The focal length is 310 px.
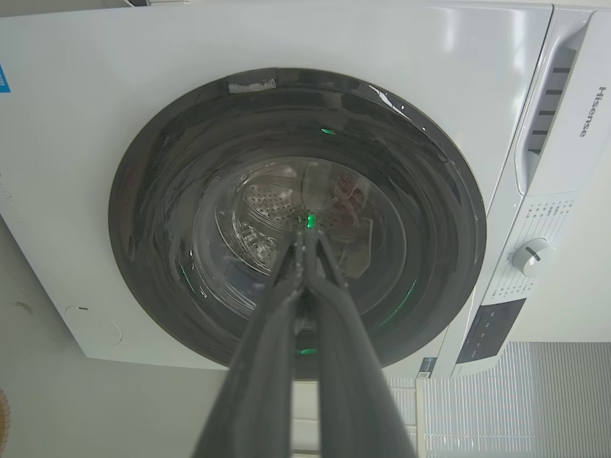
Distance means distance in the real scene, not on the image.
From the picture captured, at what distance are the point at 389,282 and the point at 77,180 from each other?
1.514ft

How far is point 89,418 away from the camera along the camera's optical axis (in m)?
0.67

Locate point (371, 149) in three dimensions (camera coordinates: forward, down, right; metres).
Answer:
(0.337, -0.087, 0.071)

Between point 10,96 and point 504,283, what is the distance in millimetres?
744

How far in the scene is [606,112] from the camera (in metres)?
0.34

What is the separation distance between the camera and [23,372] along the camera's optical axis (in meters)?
0.52

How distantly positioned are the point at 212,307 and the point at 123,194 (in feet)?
0.70

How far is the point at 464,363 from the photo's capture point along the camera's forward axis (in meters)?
0.60

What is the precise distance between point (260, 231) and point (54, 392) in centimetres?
51.3

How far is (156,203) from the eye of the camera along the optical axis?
383mm

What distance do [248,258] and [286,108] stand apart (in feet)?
0.92

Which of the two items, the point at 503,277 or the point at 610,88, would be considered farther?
the point at 503,277

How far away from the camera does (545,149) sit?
0.37m

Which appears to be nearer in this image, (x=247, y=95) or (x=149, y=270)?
(x=247, y=95)

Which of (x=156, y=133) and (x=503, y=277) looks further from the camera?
(x=503, y=277)

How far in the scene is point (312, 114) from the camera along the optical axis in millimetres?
319

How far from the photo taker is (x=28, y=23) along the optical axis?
32.3 cm

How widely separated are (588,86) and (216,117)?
0.42 m

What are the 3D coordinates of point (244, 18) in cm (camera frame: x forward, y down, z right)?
(30.4, -21.3, -6.2)

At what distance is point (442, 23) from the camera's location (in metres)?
0.29

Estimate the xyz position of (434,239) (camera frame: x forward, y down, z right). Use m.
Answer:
(0.394, 0.013, 0.163)
